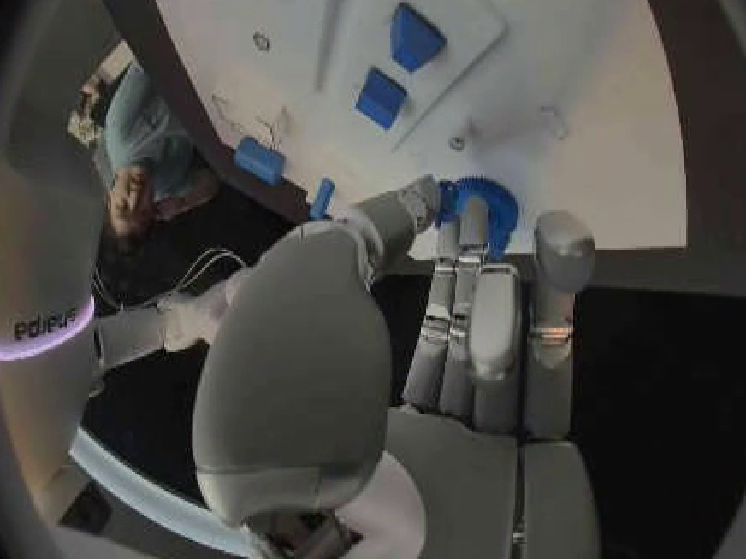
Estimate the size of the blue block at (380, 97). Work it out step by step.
Real span ≈ 2.0 cm
Edges: (368, 117), (391, 81)
Apparent span = √((391 - 368)² + (117 - 81)²) = 43 px
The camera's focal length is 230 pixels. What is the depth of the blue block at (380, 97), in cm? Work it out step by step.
Depth = focal length · real span / apparent span = 230 · 2.0 / 43 = 10.7 cm
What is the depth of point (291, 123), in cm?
18.8
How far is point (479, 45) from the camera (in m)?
0.072
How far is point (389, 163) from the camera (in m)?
0.186
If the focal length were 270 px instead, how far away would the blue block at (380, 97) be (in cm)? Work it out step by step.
Depth = focal length · real span / apparent span = 270 · 2.0 / 43 = 12.6 cm
